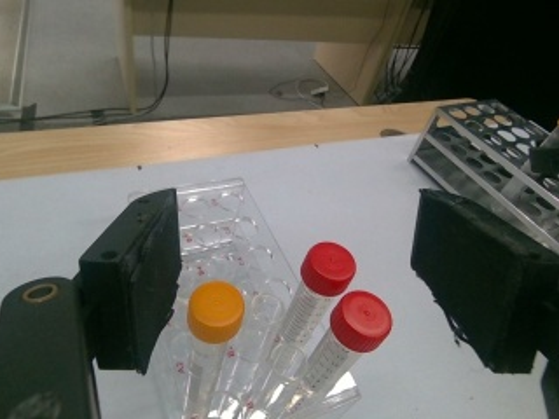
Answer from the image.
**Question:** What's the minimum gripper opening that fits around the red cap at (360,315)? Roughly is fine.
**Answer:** ~0.02 m

